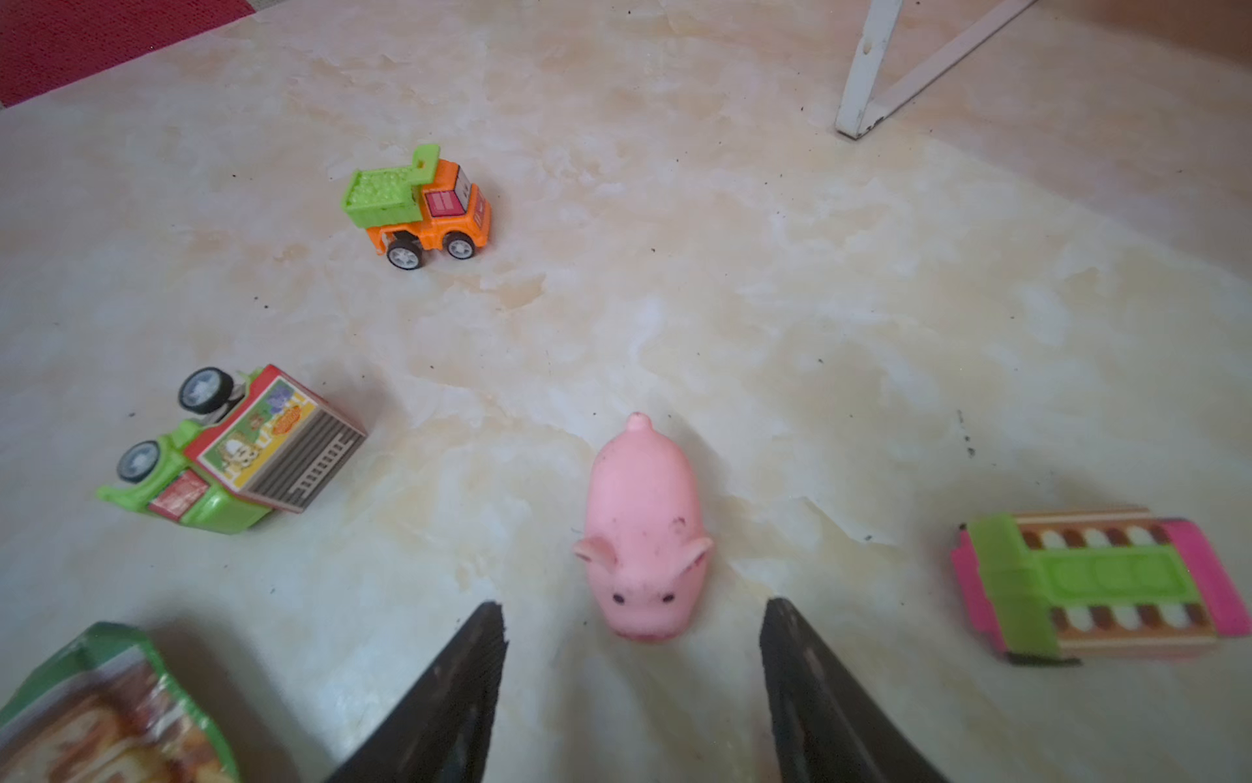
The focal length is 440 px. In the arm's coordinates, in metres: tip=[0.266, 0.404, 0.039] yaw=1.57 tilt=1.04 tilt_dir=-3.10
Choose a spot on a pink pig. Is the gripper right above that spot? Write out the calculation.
Pink pig: at (645, 545)
Where the gripper would land: (629, 624)
Gap right in the image: about 0.004 m
Gap up in the image: about 0.014 m
Image right, in the arm's axes = (cos(yaw), sin(yaw)) = (cos(1.57), sin(1.57)) = (0.001, 1.000)
Image up, in the arm's axes = (-sin(yaw), cos(yaw)) = (-1.000, 0.001)
Move = gap right * image right + gap up * image up = 0.004 * (0.001, 1.000) + 0.014 * (-1.000, 0.001) = (-0.014, 0.004) m
Goal = tip + move = (0.266, 0.404) + (-0.014, 0.004) = (0.252, 0.408) m
Distance to move = sqrt((-0.014)^2 + 0.004^2) = 0.015 m
Lined up (within 0.02 m)? 0.015 < 0.02, so yes
